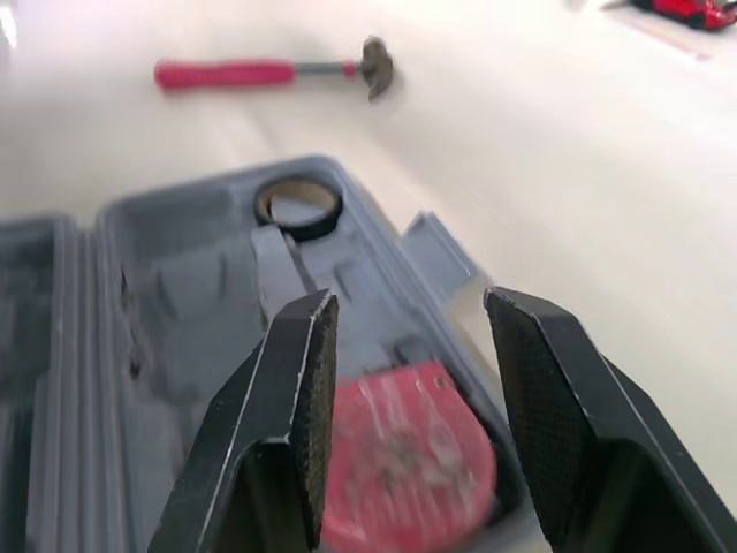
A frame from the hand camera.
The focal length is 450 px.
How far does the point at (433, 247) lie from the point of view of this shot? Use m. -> The point at (433, 247) sits about 0.195 metres away.
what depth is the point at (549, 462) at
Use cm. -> Roughly 6.6 centimetres.
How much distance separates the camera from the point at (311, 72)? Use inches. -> It's 13.2 inches away.
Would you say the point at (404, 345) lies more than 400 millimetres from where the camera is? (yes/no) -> No.
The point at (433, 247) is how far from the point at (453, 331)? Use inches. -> 1.7 inches or so.
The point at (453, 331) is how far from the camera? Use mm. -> It's about 170 millimetres away.
